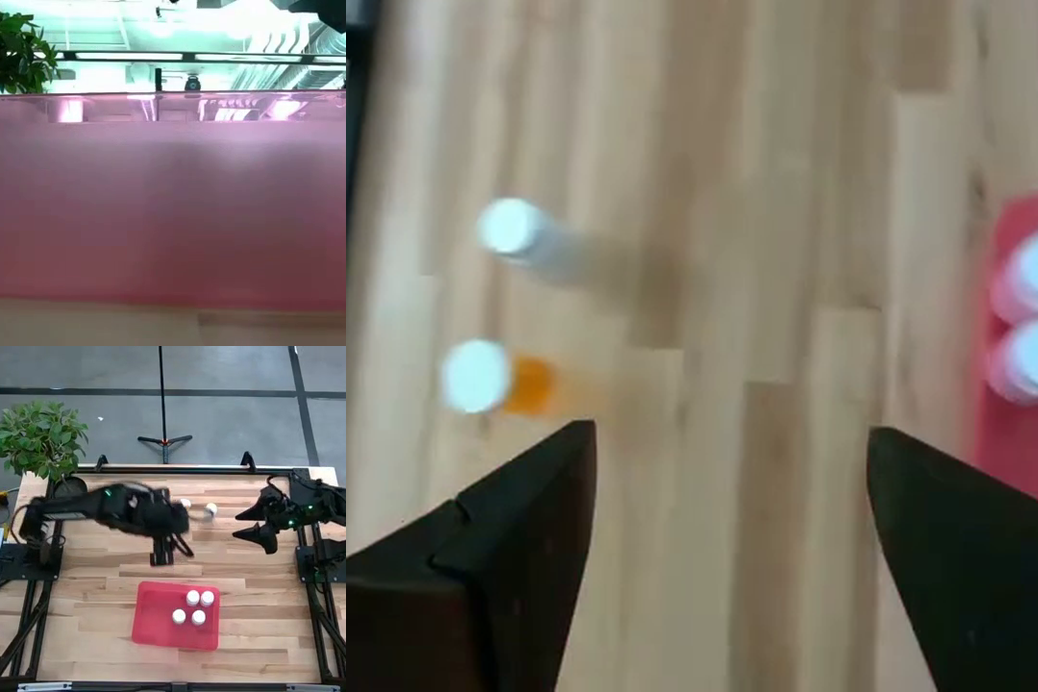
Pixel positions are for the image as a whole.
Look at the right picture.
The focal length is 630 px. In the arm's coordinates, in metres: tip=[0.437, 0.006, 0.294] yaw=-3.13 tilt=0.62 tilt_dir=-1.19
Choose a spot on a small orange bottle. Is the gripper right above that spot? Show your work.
Small orange bottle: at (507, 384)
Going straight down, the gripper lands at: (823, 483)
Error right in the image ≈ -0.177 m
Error up in the image ≈ 0.057 m
Image right, in the arm's axes = (cos(yaw), sin(yaw)) = (cos(-3.13), sin(-3.13)) = (-1.000, -0.012)
Image up, in the arm's axes = (-sin(yaw), cos(yaw)) = (0.012, -1.000)
Move = error right × image right + error up × image up = -0.177 × (-1.000, -0.012) + 0.057 × (0.012, -1.000) = (0.178, -0.055) m
New position = tip + move = (0.437, 0.006) + (0.178, -0.055) = (0.615, -0.049) m
Length of the move = √(0.178² + (-0.055)²) = 0.186 m
Lined up (within 0.02 m)? 0.186 ≥ 0.02, so no
